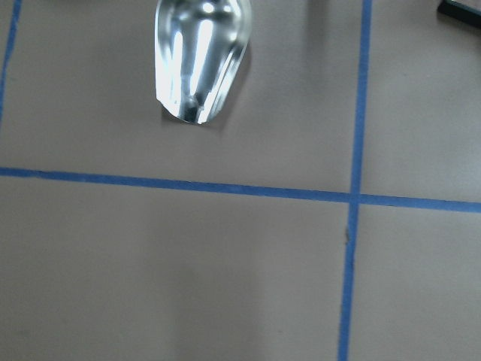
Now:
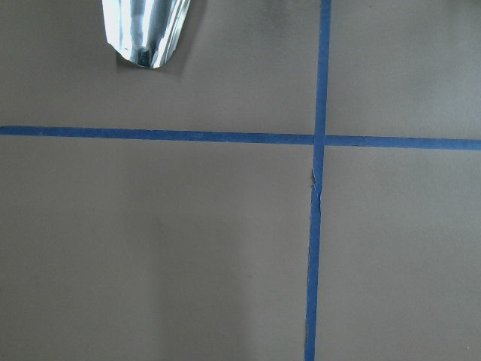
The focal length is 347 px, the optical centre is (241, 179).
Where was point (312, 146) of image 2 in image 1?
[347, 204]
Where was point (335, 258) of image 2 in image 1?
[368, 317]
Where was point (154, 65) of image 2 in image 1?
[199, 121]
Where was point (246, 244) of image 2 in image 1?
[280, 299]
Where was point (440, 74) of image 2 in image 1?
[472, 141]
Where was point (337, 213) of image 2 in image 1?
[371, 271]
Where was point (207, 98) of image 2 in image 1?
[247, 154]
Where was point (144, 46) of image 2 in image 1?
[191, 103]
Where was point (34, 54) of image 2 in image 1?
[84, 104]
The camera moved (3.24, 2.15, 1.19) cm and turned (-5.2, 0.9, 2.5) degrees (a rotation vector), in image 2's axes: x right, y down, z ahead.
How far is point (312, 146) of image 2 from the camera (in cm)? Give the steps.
In image 1: (347, 204)
Lens distortion: small
Without the rotation = (347, 204) rotated by (5.2, -0.9, -2.5) degrees = (341, 168)
Disparity in x = 341 - 312 = 29 px
Pixels from centre = 341 - 241 = 100 px
Depth = (focal length × move right - pixels from centre × move ahead) / disparity = (347 × 3.24 - 100 × 1.19) / 29 = (1124.28 - 119) / 29 = 1005.28 / 29 = 34.7 cm
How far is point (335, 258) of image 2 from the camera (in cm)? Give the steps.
In image 1: (368, 317)
Lens distortion: small
Without the rotation = (368, 317) rotated by (5.2, -0.9, -2.5) degrees = (363, 276)
Disparity in x = 363 - 335 = 28 px
Pixels from centre = 363 - 241 = 122 px
Depth = (focal length × move right - pixels from centre × move ahead) / disparity = (347 × 3.24 - 122 × 1.19) / 28 = (1124.28 - 145.18) / 28 = 979.1 / 28 = 35.0 cm
